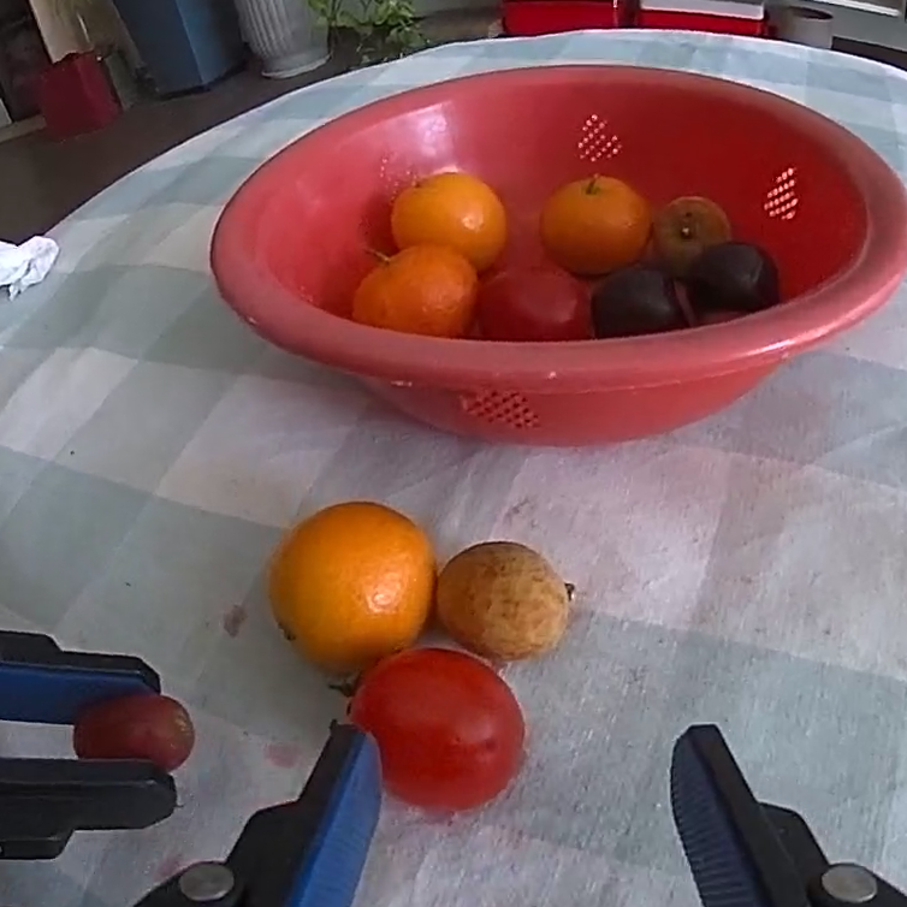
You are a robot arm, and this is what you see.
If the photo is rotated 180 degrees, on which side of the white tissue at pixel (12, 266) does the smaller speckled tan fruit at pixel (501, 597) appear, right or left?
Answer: Left.
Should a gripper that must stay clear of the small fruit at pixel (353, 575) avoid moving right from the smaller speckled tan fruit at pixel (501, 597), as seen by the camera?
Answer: No.
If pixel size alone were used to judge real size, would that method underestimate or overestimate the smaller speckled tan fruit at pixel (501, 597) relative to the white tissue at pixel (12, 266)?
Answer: Overestimate.
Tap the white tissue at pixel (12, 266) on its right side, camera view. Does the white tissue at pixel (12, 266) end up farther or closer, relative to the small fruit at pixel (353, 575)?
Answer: Farther.
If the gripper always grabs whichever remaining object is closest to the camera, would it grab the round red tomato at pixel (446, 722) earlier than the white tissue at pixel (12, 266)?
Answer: Yes.
